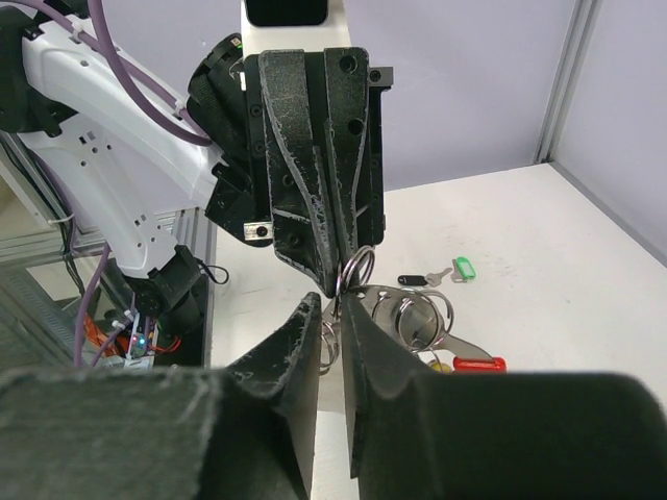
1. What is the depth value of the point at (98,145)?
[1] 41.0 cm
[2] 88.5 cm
[1] 41.0 cm
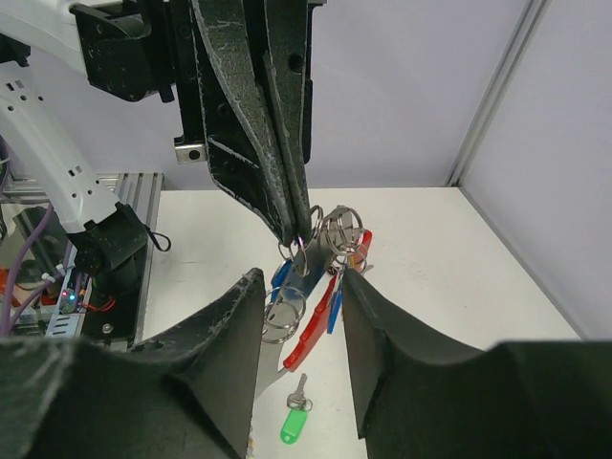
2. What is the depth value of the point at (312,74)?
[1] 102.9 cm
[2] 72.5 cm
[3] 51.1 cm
[2] 72.5 cm
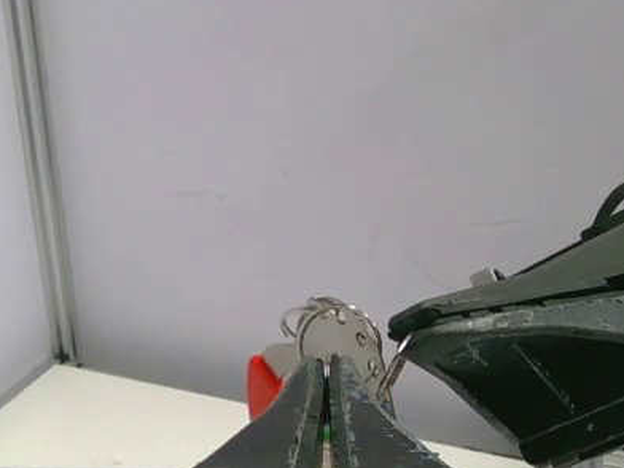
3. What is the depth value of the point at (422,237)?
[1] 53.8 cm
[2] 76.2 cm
[2] 76.2 cm
